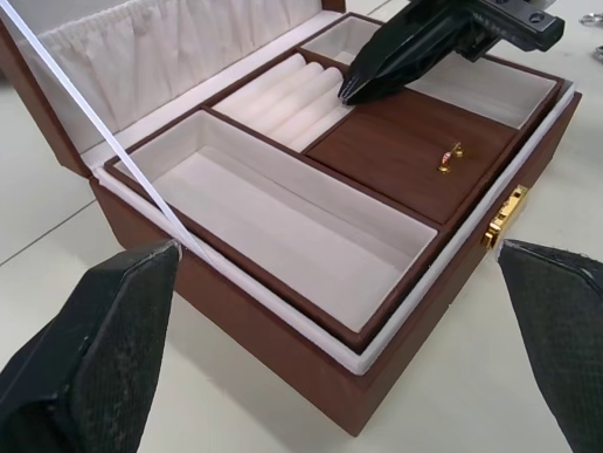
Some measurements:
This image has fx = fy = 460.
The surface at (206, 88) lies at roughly 11.1 inches from the camera.
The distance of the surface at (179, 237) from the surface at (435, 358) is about 5.2 inches.
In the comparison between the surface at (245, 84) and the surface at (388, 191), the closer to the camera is the surface at (388, 191).
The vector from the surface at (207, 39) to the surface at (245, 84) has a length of 1.5 inches.
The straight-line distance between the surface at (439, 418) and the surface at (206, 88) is 8.7 inches.
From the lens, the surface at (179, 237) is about 7.9 inches away.
